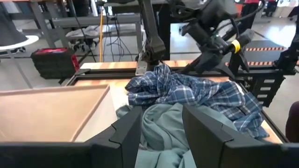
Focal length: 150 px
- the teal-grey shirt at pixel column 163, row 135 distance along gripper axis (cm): 19
